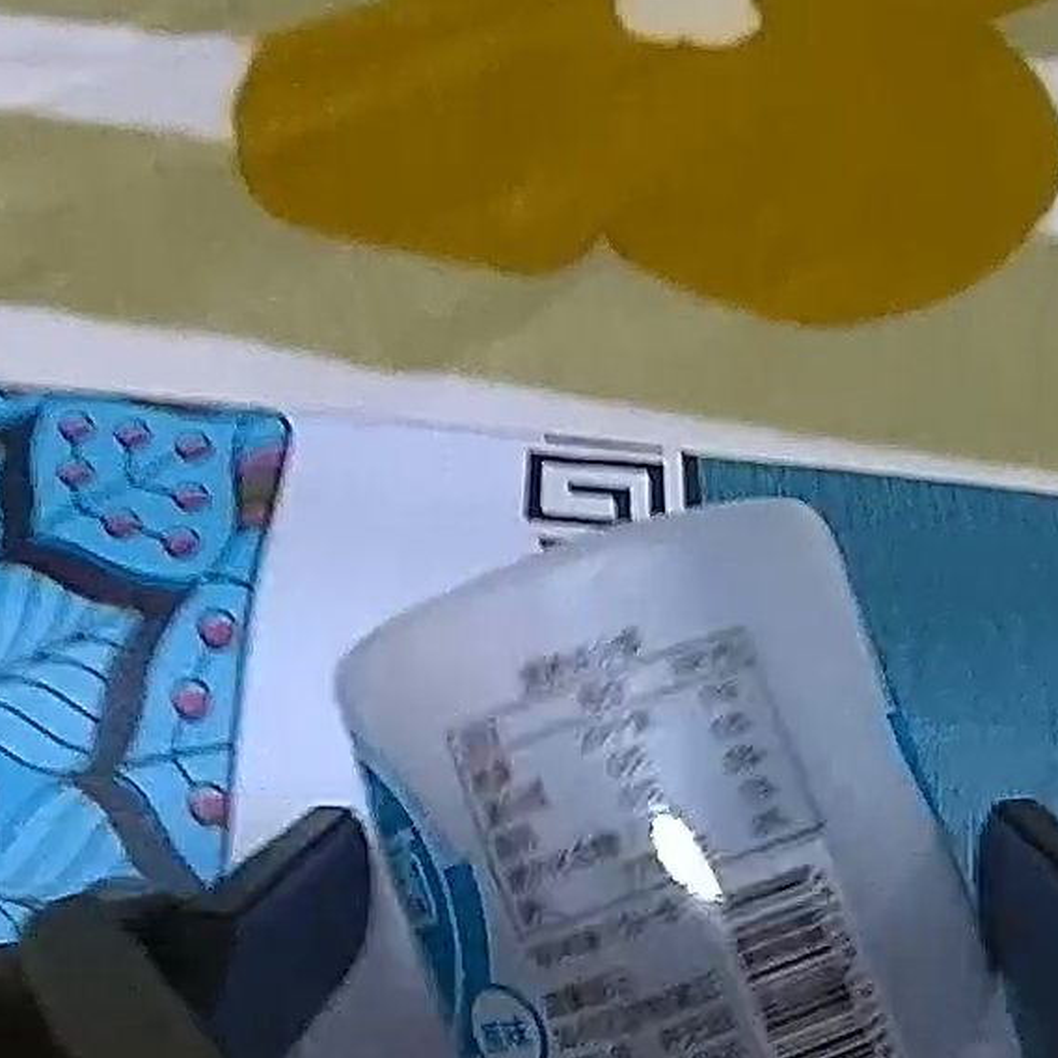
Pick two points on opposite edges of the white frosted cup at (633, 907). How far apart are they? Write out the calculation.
True span ≈ 5.2 cm
Edges: (429, 976), (931, 809)
Span in the image = √((931 − 429)² + (976 − 809)²) = 529 px
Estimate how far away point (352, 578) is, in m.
0.193
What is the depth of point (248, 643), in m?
0.185
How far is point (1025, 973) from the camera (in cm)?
12.4
